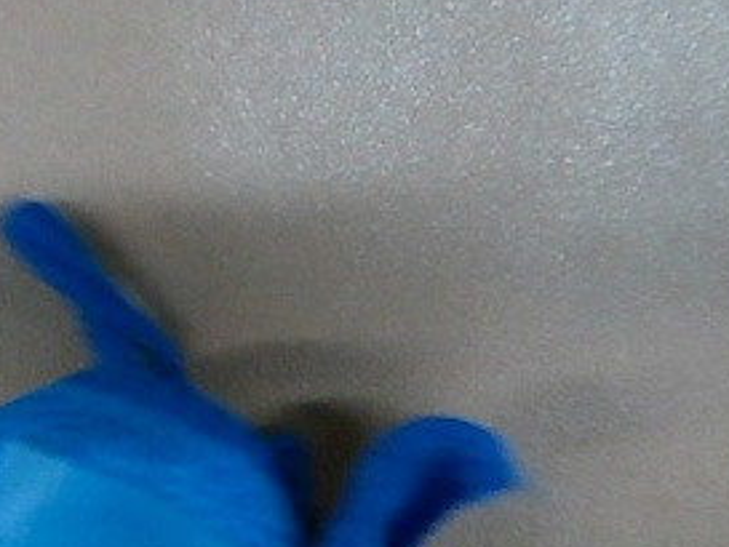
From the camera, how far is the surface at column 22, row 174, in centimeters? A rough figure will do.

The camera is 14 centimeters from the surface at column 22, row 174.

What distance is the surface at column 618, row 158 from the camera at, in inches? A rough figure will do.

Looks like 6 inches.

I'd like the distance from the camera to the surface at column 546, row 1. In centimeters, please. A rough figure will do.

Its depth is about 14 centimeters.

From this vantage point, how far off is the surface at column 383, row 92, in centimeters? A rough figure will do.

Looks like 14 centimeters.

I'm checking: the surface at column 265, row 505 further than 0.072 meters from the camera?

Yes.

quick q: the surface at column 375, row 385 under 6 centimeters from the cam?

No.

